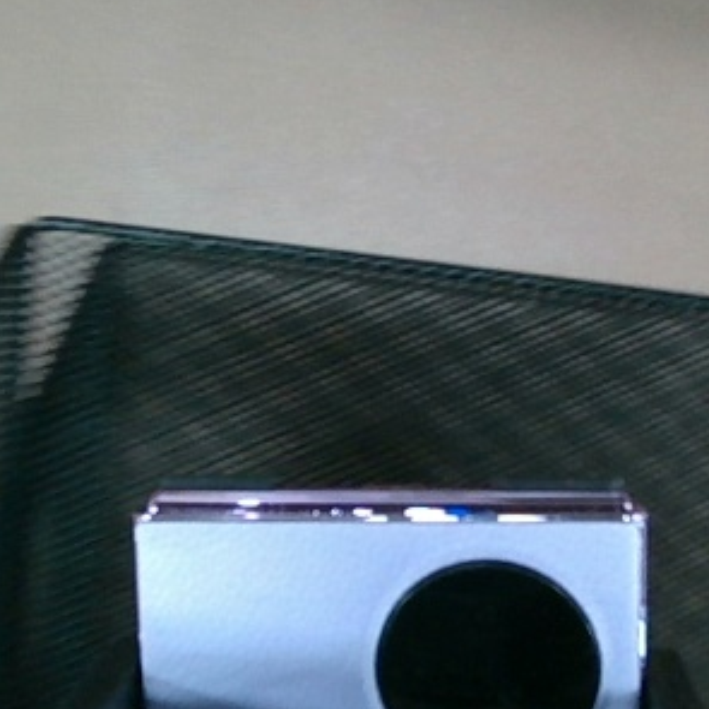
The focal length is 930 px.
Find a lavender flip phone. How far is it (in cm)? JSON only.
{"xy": [392, 705], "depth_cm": 13.6}
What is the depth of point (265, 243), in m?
0.292
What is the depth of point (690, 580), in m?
0.320
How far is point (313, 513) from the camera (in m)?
0.137
